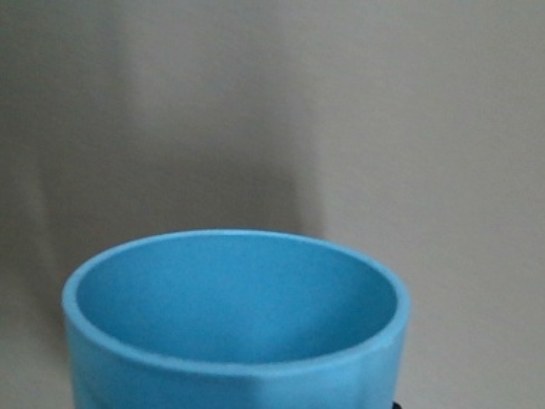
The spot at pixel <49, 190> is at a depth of 17.5 cm.
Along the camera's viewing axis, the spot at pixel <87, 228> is 17.9 cm out.
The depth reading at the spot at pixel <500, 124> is 19.9 cm.
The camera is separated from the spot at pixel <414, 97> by 19.3 cm.
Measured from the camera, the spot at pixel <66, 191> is 17.6 cm away.
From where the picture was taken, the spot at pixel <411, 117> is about 19.3 cm away.
